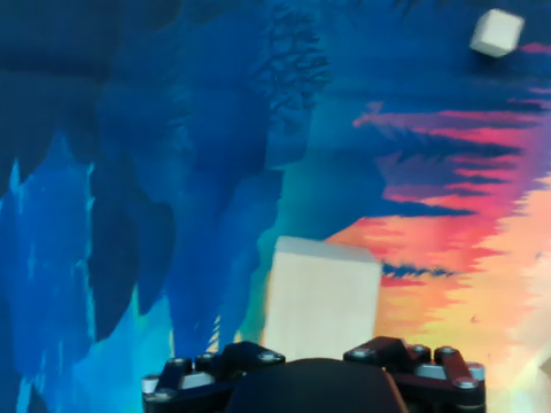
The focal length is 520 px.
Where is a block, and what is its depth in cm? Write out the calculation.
Pixel: (321, 299)
Endpoints: (266, 296), (377, 309)
Span in the image = sqrt((377 - 266)^2 + (309 - 296)^2) = 112 px
Actual span: about 6.4 cm
Distance from the camera = focal length * actual span / span in the image = 520 * 6.4 / 112 = 29.7 cm
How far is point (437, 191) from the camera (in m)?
0.350
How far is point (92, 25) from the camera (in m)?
0.326
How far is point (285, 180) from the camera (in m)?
0.346
